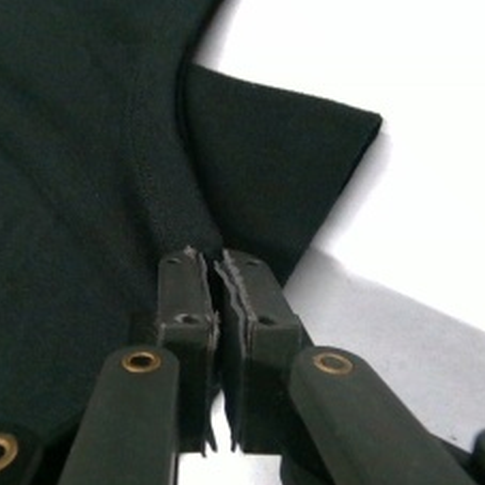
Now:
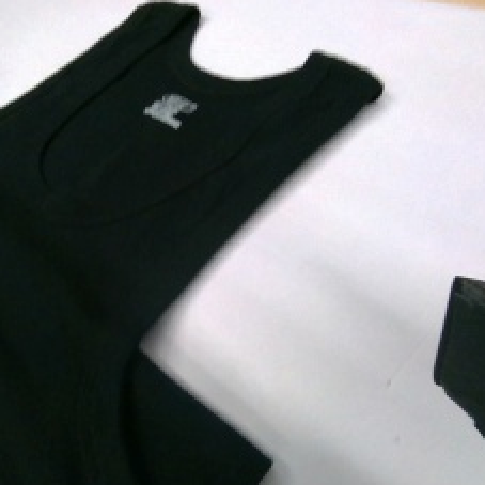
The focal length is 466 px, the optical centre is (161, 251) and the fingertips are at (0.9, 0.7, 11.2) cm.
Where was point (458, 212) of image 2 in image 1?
out of view
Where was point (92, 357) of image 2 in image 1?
[138, 84]
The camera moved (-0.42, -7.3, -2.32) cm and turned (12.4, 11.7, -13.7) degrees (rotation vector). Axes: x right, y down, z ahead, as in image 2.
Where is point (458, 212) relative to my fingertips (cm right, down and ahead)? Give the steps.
Same point in image 1: out of view, so can't triangulate
Depth ≈ 20.6 cm
Right of the camera = (x − centre x) × depth ÷ focal length = (458 − 161) × 20.6 ÷ 466 = 13.1 cm
Down from the camera = (y − centre y) × depth ÷ focal length = (212 − 251) × 20.6 ÷ 466 = -1.7 cm
Offset = (right, down, depth) − fingertips = (13.1, -1.7, 20.6) − (0.9, 0.7, 11.2) = (12.2, -2.4, 9.4) cm
Would closing now pinch that exact spot? no
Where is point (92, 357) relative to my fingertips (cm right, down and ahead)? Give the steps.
Same point in image 1: (138, 84)
Lens distortion: small
Without the rotation = (138, 84) rotated by (-12.4, -11.7, 13.7) degrees = (73, 176)
Disparity in y = 176 − 357 = -181 px
Pixels from centre = 176 − 251 = -75 px
Depth = (focal length × move down − pixels from centre × move ahead) ÷ disparity = (466 × (-7.3) − (-75) × (-2.32)) ÷ (-181) = (-3401.8 − 174) ÷ (-181) = -3575.8 ÷ (-181) = 19.8 cm
Right of the camera = (x − centre x) × depth ÷ focal length = (92 − 161) × 19.8 ÷ 466 = -2.9 cm
Down from the camera = (y − centre y) × depth ÷ focal length = (357 − 251) × 19.8 ÷ 466 = 4.5 cm
Offset = (right, down, depth) − fingertips = (-2.9, 4.5, 19.8) − (0.9, 0.7, 11.2) = (-3.8, 3.8, 8.6) cm
Would closing now pinch that exact spot? no
